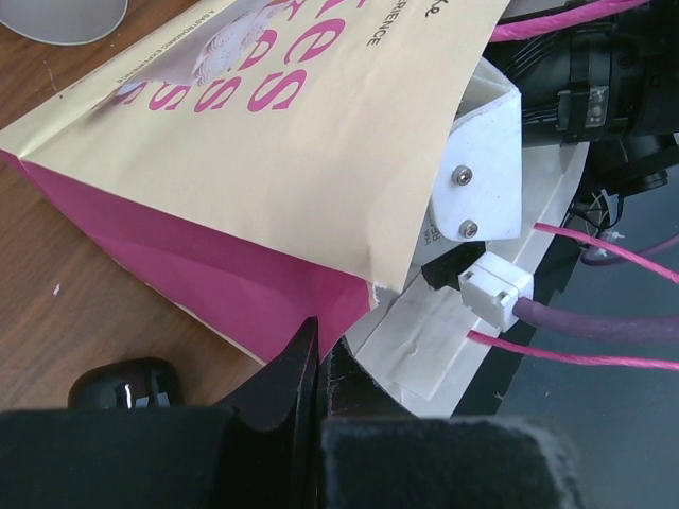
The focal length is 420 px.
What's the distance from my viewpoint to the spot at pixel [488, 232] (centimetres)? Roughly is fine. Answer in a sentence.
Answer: I'd estimate 13 cm.
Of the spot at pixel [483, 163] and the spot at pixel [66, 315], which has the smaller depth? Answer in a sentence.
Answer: The spot at pixel [483, 163] is closer.
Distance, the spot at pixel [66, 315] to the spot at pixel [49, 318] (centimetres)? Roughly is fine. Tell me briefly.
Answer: ~1 cm
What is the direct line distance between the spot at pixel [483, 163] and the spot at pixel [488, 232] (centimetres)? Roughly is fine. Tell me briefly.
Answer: Best guess: 2 cm.
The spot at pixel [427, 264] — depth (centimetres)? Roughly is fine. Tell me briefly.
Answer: About 13 cm from the camera.
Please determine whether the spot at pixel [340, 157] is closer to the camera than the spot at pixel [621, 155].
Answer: Yes
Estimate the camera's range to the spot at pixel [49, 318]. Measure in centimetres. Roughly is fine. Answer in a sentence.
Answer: The depth is 30 cm.
